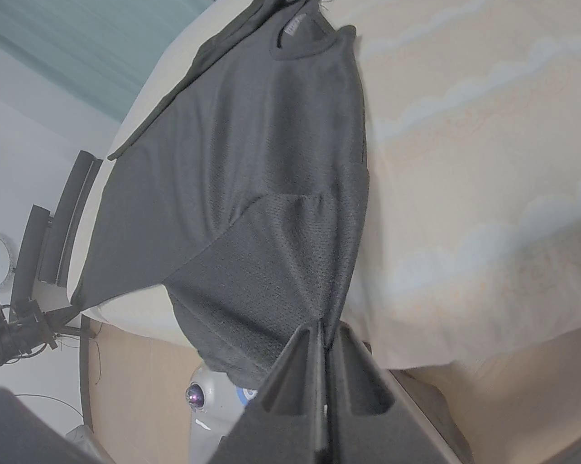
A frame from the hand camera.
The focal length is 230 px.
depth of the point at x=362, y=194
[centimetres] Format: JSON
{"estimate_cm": 10}
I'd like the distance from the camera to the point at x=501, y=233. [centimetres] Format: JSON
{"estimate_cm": 7}
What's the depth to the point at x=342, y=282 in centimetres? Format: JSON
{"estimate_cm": 10}
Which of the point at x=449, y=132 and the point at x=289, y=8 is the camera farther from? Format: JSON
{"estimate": "point at x=289, y=8"}
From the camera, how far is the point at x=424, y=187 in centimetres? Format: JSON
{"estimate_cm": 9}
